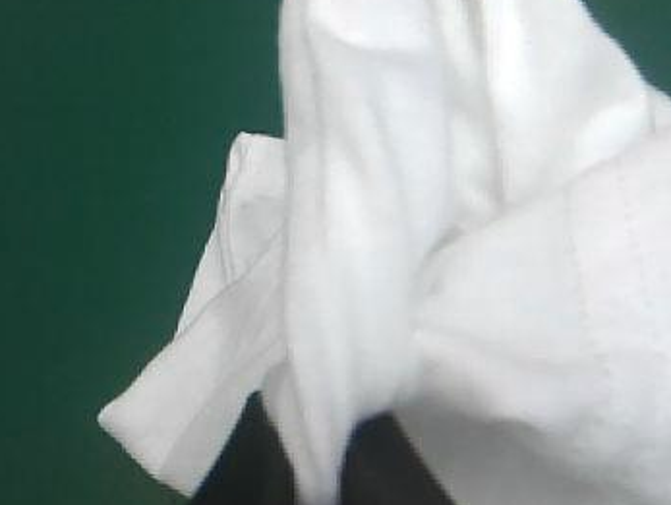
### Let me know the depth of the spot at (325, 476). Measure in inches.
4 in

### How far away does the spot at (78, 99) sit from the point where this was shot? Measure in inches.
14 in

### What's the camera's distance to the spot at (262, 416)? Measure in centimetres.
11 cm

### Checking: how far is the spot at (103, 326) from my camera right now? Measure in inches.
12 in

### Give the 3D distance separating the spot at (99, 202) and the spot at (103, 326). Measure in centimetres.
5 cm

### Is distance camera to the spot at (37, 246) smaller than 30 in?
yes

